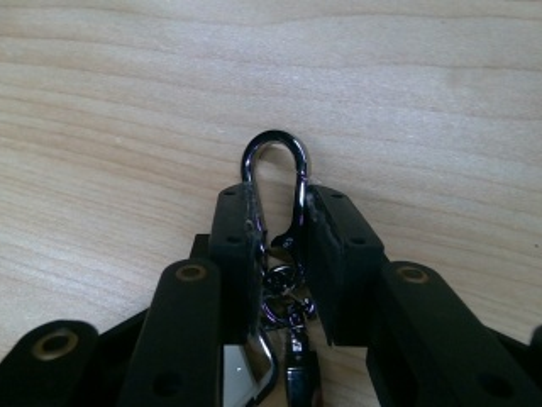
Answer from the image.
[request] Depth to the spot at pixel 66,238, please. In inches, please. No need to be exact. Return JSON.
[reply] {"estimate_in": 4}
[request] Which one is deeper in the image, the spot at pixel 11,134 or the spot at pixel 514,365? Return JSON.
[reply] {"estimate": "spot at pixel 11,134"}
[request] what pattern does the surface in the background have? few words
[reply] Light wood grain
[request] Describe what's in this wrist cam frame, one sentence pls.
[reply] A black two-finger gripper is closed around a shiny dark metal hook-shaped clip with rings and another clasp attached, above a pale wood-grain surface.
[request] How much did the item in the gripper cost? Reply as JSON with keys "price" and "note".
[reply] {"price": null, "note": "Can't tell the price from the photo."}
